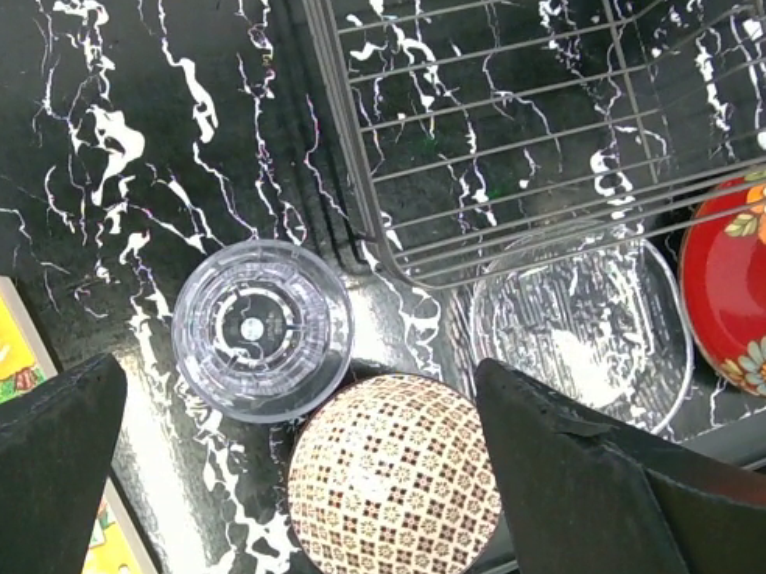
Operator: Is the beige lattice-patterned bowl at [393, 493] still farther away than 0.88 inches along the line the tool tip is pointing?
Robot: Yes.
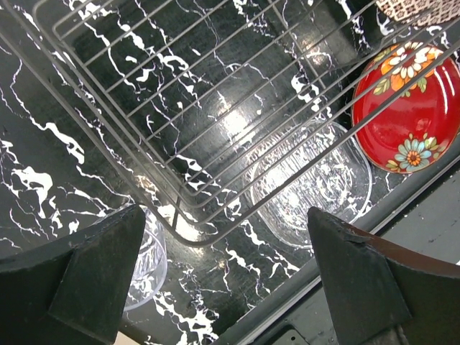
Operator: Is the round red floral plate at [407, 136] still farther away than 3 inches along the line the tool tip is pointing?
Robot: Yes.
